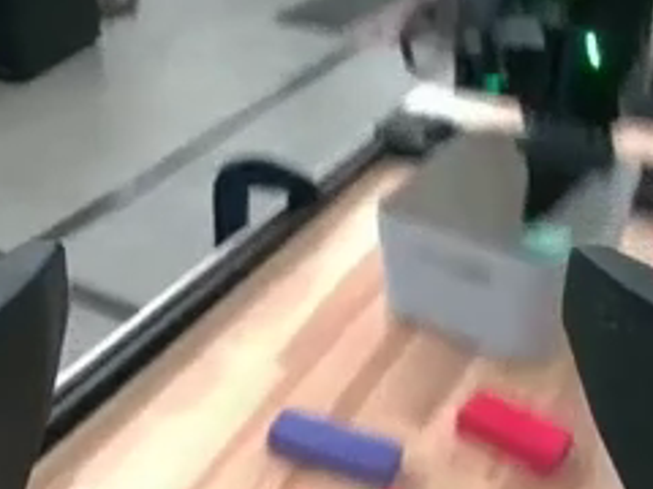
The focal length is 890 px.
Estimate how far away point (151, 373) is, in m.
0.59
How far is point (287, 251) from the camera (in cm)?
72.0
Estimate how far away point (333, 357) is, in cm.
59.7
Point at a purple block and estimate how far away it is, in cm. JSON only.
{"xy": [322, 444], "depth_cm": 50.3}
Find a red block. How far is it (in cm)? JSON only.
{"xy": [499, 425], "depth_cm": 51.2}
